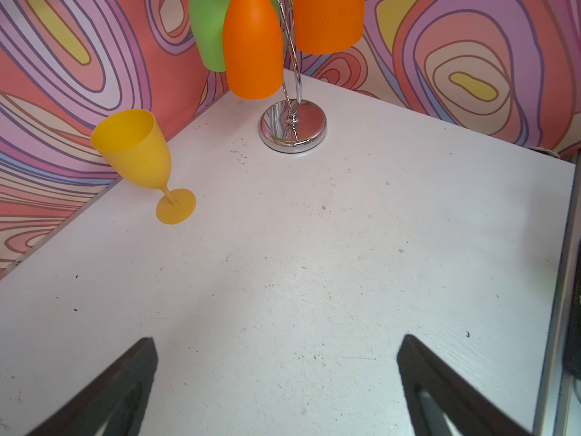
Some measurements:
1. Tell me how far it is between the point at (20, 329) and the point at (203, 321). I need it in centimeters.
28.3 cm.
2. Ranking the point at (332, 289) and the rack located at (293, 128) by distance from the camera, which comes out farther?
The rack located at (293, 128).
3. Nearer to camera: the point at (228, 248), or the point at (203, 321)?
The point at (203, 321).
